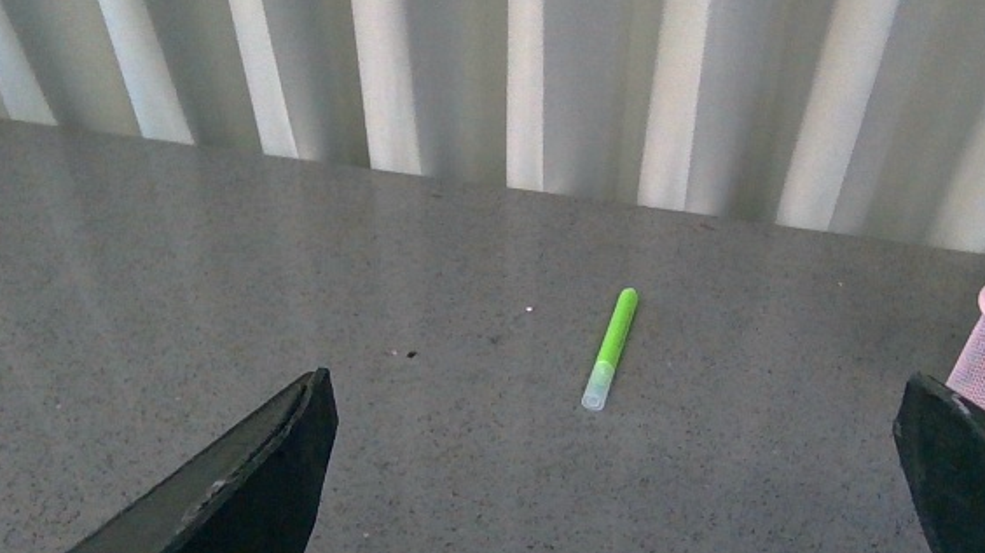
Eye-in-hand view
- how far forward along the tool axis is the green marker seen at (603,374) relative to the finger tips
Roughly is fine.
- The along-axis distance from the fingertips to the green marker seen at (603,374) works out to 31 centimeters.
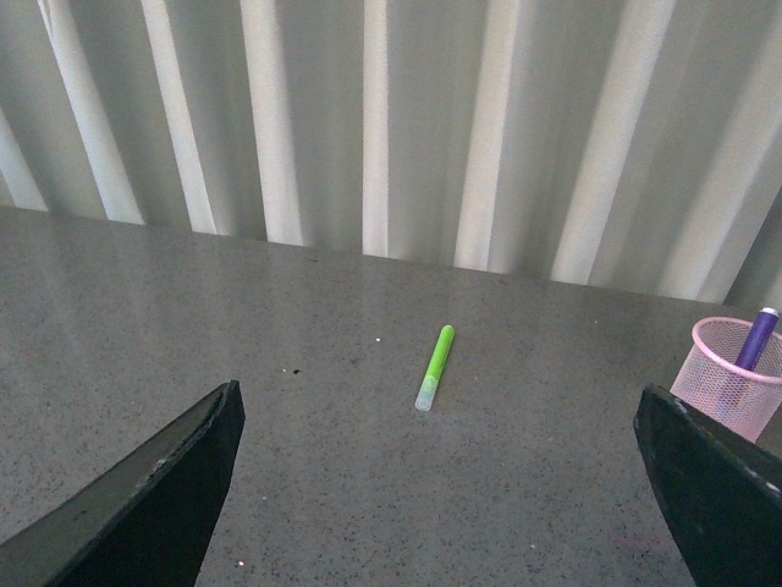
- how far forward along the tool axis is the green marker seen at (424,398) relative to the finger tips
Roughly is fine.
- The along-axis distance from the fingertips to the green marker seen at (424,398) works out to 29 centimeters.
